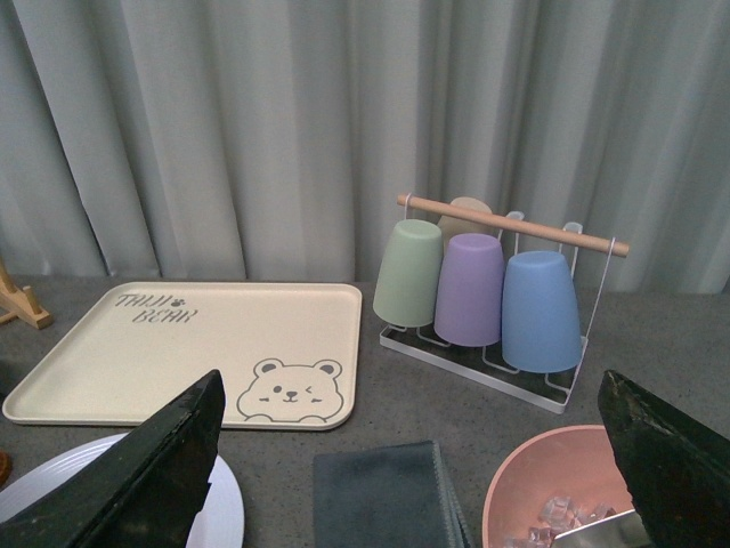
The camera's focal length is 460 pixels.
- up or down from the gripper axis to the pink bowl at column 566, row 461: Down
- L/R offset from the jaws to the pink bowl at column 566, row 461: Right by 5.6 inches
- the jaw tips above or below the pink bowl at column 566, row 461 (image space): Above
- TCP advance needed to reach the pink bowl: 5.9 inches
